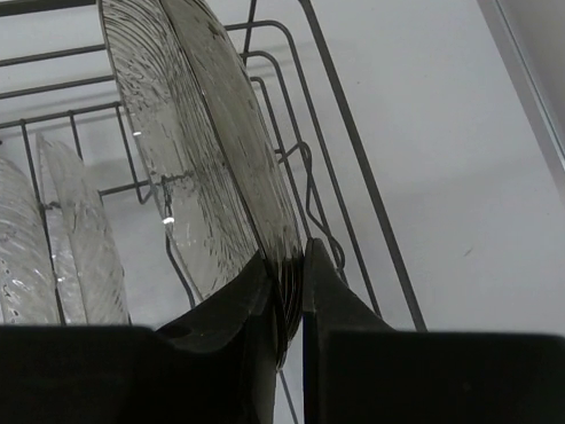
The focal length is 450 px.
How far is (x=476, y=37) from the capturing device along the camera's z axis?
0.412 metres

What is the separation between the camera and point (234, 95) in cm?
12.6

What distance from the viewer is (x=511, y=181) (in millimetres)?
387

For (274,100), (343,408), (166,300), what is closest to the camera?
(343,408)

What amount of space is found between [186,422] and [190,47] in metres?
0.102

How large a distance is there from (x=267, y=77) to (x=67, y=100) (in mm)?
151

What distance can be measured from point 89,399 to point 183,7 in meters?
0.119

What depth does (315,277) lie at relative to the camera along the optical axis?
4.12 inches

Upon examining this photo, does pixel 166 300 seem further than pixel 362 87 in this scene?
No

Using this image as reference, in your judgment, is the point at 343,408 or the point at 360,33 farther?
the point at 360,33

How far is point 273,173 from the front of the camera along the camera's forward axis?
129 mm

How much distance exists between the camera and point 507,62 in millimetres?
429

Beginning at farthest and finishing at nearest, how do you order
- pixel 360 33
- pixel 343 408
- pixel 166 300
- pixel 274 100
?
pixel 360 33 → pixel 274 100 → pixel 166 300 → pixel 343 408

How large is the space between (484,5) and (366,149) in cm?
22.5

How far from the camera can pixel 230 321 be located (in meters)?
0.082

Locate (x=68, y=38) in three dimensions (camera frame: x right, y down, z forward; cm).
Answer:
(-16.3, -13.2, 34.4)

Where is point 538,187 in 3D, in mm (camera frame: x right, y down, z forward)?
(232, -22, 391)

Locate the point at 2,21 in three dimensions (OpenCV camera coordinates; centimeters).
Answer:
(-20.8, -14.2, 33.9)

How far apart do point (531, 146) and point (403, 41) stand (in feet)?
0.500

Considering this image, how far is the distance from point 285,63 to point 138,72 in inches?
7.93

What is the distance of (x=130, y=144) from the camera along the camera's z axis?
0.334 m

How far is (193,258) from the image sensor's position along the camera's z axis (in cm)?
21.7

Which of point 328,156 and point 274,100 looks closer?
point 328,156
